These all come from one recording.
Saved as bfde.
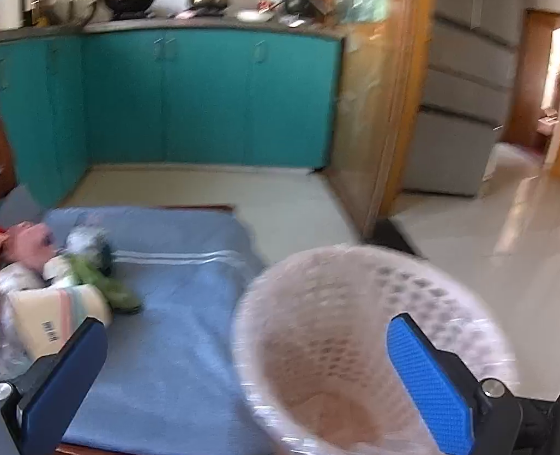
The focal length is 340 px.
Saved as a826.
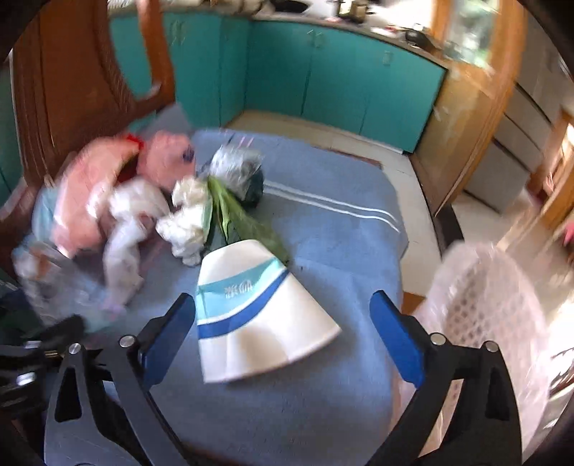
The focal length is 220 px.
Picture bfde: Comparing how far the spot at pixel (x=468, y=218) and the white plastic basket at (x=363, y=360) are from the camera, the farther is the spot at pixel (x=468, y=218).
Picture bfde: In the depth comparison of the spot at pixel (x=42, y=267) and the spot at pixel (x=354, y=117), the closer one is the spot at pixel (x=42, y=267).
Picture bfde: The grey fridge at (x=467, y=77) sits 5 ft from the camera.
